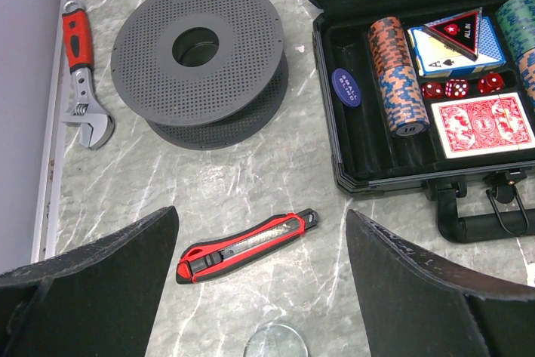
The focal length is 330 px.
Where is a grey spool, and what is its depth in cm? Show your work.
Location: (198, 60)
Edge pixels: (112, 72), (287, 72)
Size in the image = 287 − 112 = 175 px
Real size ≈ 20.5 cm
Distance from the camera = focal length × real size / size in the image = 330 × 20.5 / 175 = 38.7 cm
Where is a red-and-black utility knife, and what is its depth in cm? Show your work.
Location: (217, 256)
Edge pixels: (177, 270), (317, 221)
Size in the image = √((317 − 177)² + (270 − 221)²) = 148 px
Real size ≈ 15.5 cm
Distance from the camera = focal length × real size / size in the image = 330 × 15.5 / 148 = 34.6 cm
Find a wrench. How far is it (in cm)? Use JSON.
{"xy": [87, 115], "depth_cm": 41.4}
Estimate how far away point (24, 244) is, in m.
0.406
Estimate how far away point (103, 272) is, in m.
0.085
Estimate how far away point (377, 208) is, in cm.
35.0
